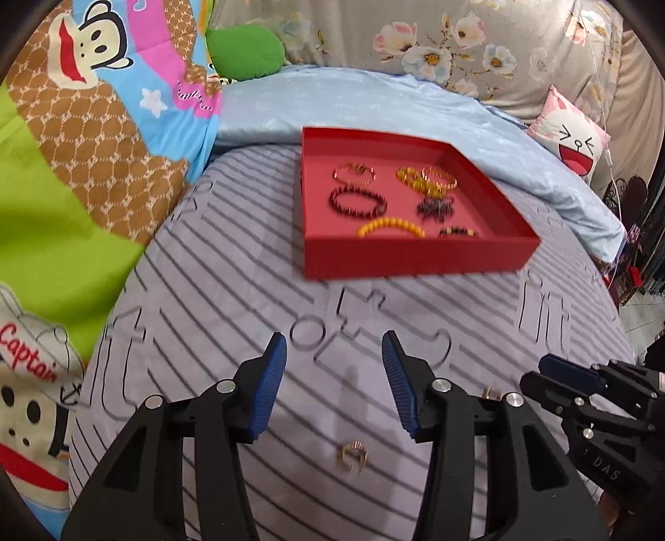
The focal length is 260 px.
Question: In this picture, how far from the camera is the spot at (274, 241) (centimetres)?
Answer: 23.7

Question: Please identify which of the spot at (438, 142) and the spot at (290, 485) is nearest the camera.
Answer: spot at (290, 485)

Question: How far is the spot at (249, 462) from me, looking through this camera (centimetres)?
Answer: 11.7

Question: Less than 31 cm from the camera: is that where the spot at (395, 443) is?
Answer: Yes

Question: If I'm looking through this camera, how far away is the spot at (398, 446) (centimetres)?
Answer: 13.1

Question: At what distance from the camera does the spot at (348, 424) appear (centimetres)?
Answer: 14.0

